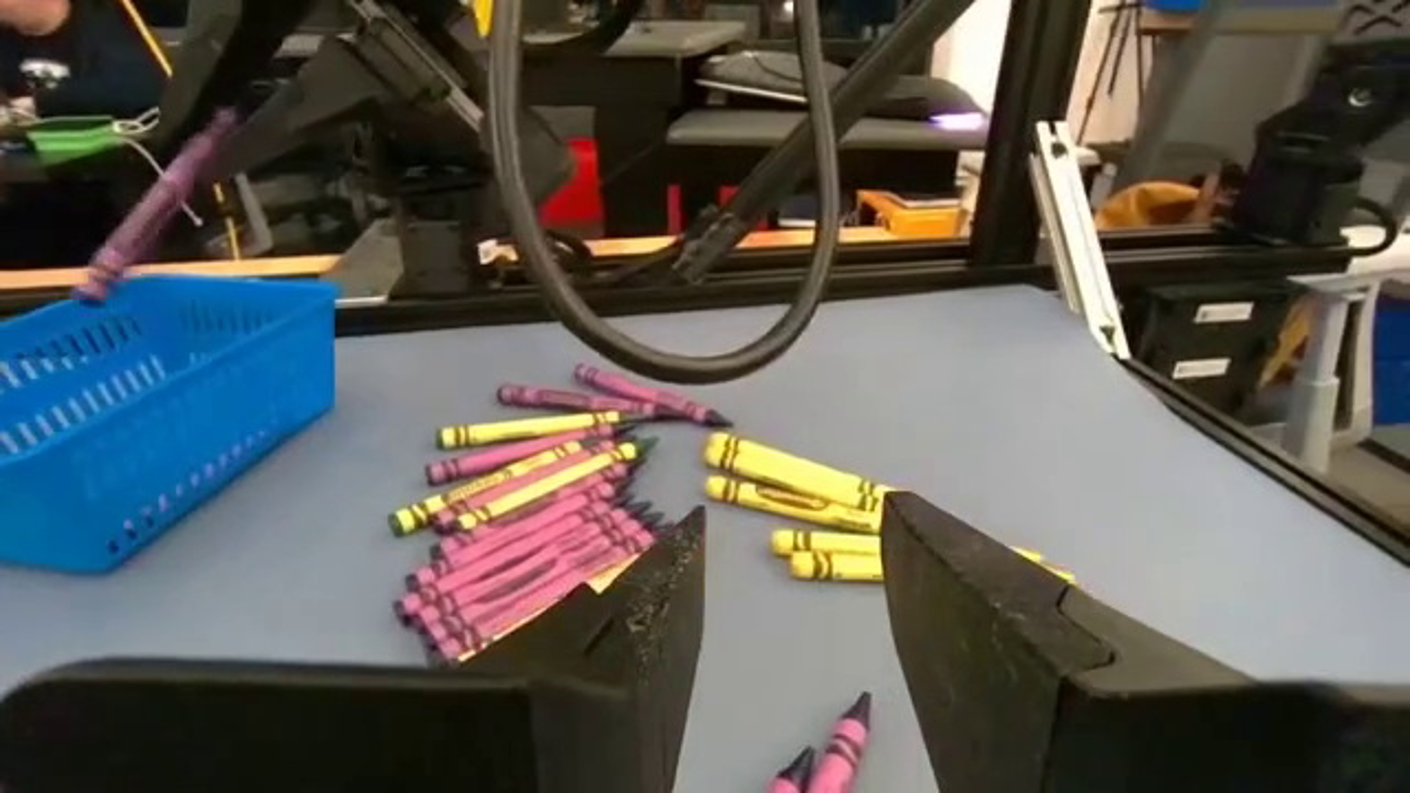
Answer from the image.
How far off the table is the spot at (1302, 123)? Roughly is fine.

93 millimetres

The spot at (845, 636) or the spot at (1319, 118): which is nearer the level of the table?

The spot at (845, 636)

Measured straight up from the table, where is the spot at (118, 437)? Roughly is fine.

47 millimetres

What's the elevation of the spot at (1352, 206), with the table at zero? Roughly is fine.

43 millimetres

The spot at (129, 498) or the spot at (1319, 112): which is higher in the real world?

The spot at (1319, 112)

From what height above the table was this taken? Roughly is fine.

174 millimetres

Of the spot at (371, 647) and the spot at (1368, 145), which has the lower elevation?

The spot at (371, 647)

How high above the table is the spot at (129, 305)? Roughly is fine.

44 millimetres

